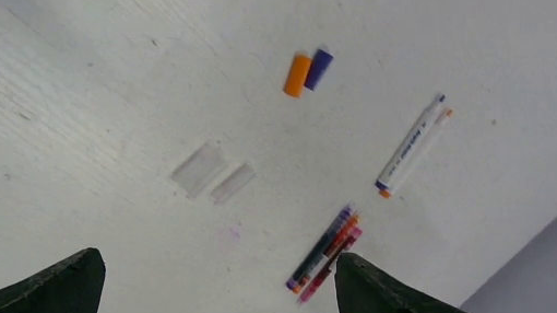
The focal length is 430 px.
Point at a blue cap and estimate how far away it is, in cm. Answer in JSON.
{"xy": [321, 59], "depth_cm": 33.6}
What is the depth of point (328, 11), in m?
0.322
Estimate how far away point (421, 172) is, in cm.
49.3
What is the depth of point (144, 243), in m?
0.371
